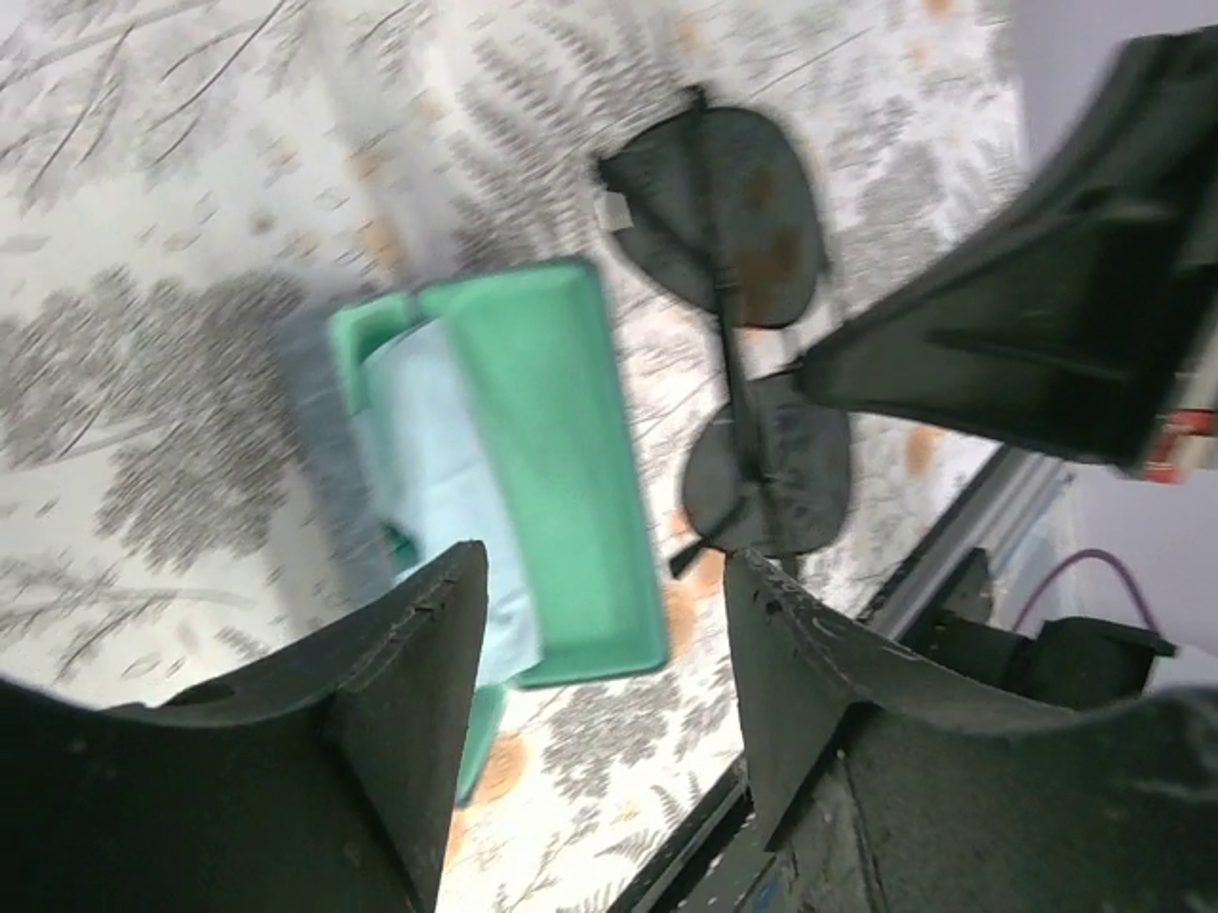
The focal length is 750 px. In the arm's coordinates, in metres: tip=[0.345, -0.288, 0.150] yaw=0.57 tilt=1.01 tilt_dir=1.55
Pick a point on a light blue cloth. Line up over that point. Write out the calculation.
Light blue cloth: pixel (438, 493)
Going straight down, the gripper lands at: (391, 505)
Gap right in the picture ≈ 0.029 m
Gap up in the picture ≈ -0.001 m
Picture right, in the arm's axes = (cos(yaw), sin(yaw)) = (cos(0.57), sin(0.57)) = (0.842, 0.540)
Picture up, in the arm's axes = (-sin(yaw), cos(yaw)) = (-0.540, 0.842)
Move = gap right * picture right + gap up * picture up = 0.029 * (0.842, 0.540) + (-0.001) * (-0.540, 0.842) = (0.025, 0.015) m
Target = tip + move = (0.345, -0.288) + (0.025, 0.015) = (0.370, -0.273) m
Distance to move = sqrt(0.025^2 + 0.015^2) = 0.029 m
Already lined up (within 0.02 m)? 0.029 >= 0.02, so no
